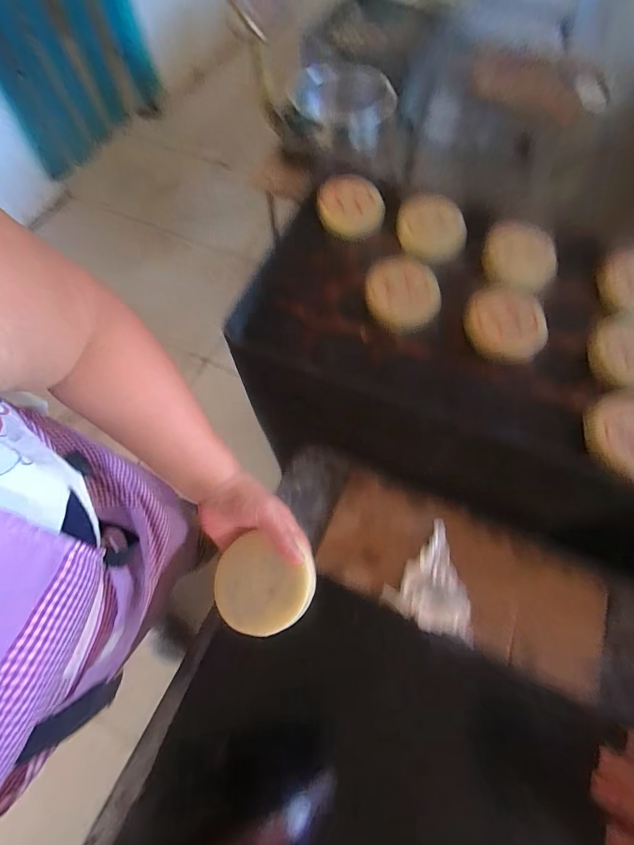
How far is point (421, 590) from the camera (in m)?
0.494
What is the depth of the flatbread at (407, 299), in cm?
50.3
